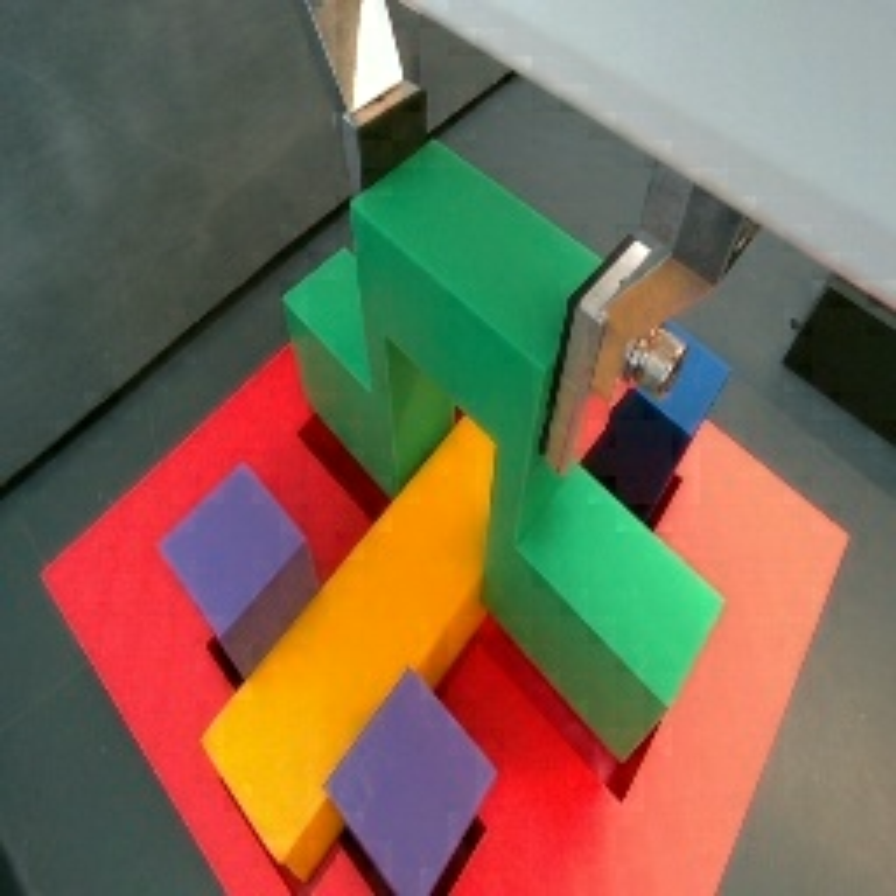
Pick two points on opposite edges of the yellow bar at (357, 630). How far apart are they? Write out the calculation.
Physical span ≈ 4.2 cm
Edges: (315, 602), (431, 680)
Span in pixels = √((431 − 315)² + (680 − 602)²) = 140 px
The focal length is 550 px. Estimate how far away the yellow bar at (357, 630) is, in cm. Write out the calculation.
Distance from the camera = focal length × physical span ÷ span in pixels = 550 × 4.2 ÷ 140 = 16.5 cm
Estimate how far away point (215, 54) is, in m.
0.324
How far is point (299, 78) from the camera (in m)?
0.355
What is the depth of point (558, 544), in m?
0.160
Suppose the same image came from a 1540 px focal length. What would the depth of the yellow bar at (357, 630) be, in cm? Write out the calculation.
Distance from the camera = focal length × physical span ÷ span in pixels = 1540 × 4.2 ÷ 140 = 46.2 cm
